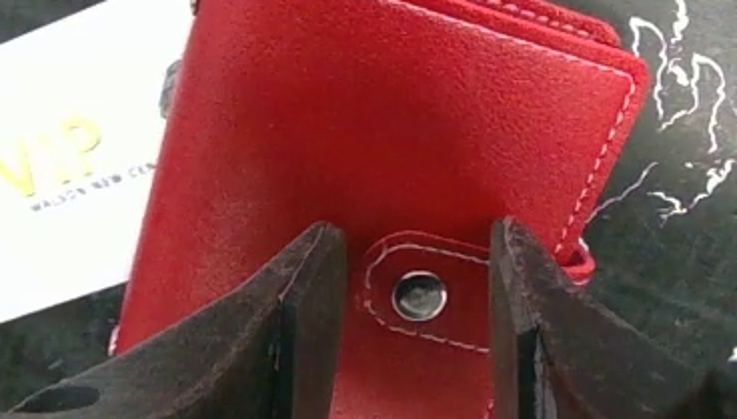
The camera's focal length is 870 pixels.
[request] What's the length of the vector from pixel (435, 255) to the card holder seen at (387, 113)? I need it in cm. Format: JSON
[reply] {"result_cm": 2.6}
[request] what depth is the card holder seen at (387, 113) at
I need it in cm. Format: JSON
[reply] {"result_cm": 13.7}
[request] Estimate depth: pixel (383, 341). I need it in cm. Format: JSON
[reply] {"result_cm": 15.3}
[request] Camera distance of pixel (435, 255)? I need it in cm. Format: JSON
[reply] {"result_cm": 14.5}
[request] What is the depth value of pixel (71, 209)? I need it in cm. Format: JSON
[reply] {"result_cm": 18.5}
[request] What depth does the camera see pixel (409, 267) at? I need it in cm. Format: JSON
[reply] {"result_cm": 14.7}
[request] dist pixel (715, 265) to pixel (697, 313)? I need it in cm. Format: JSON
[reply] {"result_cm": 1.1}
